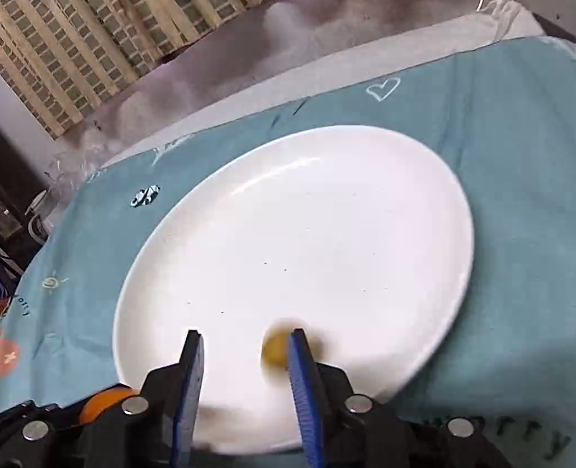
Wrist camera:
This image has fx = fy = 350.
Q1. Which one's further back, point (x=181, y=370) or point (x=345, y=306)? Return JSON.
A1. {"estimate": "point (x=345, y=306)"}

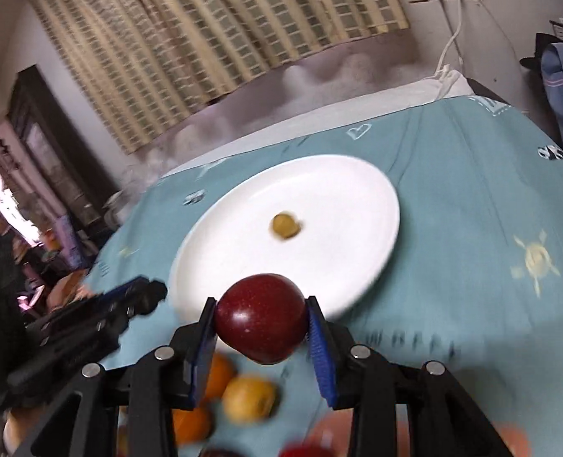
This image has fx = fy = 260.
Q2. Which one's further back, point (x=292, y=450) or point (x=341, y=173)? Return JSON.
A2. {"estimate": "point (x=341, y=173)"}

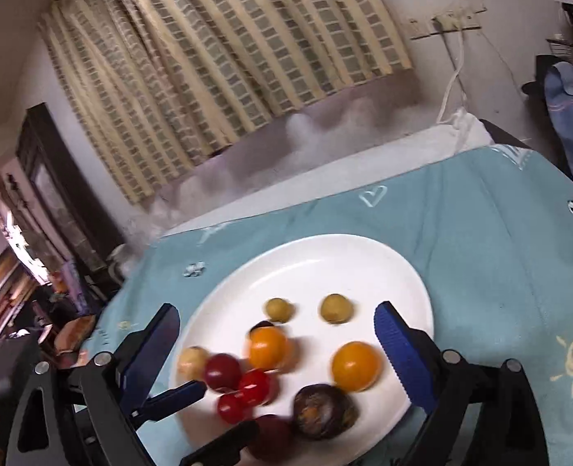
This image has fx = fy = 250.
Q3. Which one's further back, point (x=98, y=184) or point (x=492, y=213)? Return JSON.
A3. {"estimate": "point (x=98, y=184)"}

